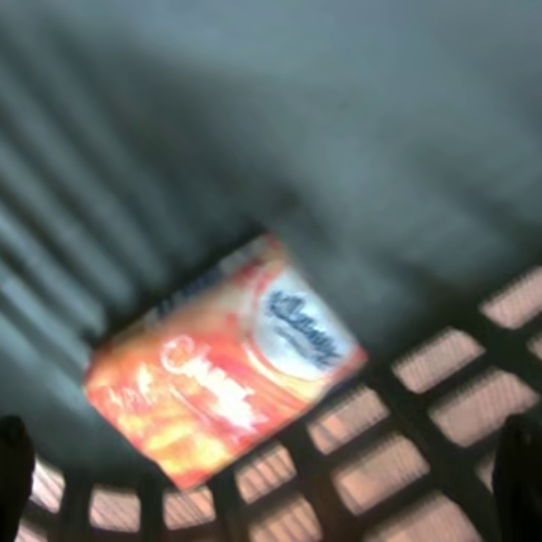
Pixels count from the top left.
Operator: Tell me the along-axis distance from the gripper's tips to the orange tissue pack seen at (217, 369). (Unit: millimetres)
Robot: 49 millimetres or so.
